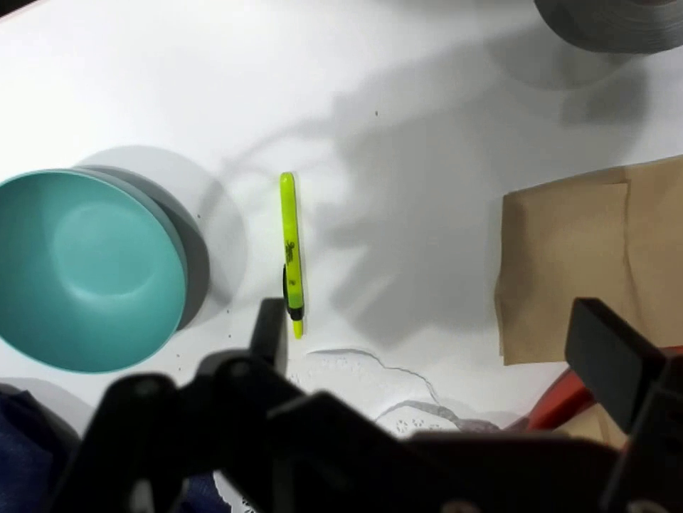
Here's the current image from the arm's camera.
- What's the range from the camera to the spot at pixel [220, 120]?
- 430 millimeters
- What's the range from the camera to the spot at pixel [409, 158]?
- 453 millimeters
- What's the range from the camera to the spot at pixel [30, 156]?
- 432 millimeters
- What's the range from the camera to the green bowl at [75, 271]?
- 468 millimeters
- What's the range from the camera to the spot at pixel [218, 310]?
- 500 millimeters
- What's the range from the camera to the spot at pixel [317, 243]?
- 478 millimeters
